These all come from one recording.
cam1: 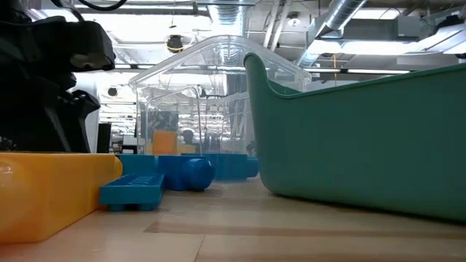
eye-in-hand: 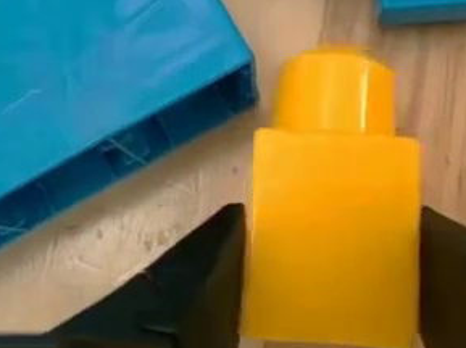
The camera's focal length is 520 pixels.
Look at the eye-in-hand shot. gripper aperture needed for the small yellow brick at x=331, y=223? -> Approx. 3.1 cm
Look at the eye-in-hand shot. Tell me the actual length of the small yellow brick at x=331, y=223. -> Approx. 5.7 cm
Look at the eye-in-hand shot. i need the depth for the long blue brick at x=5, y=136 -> Approx. 9.7 cm
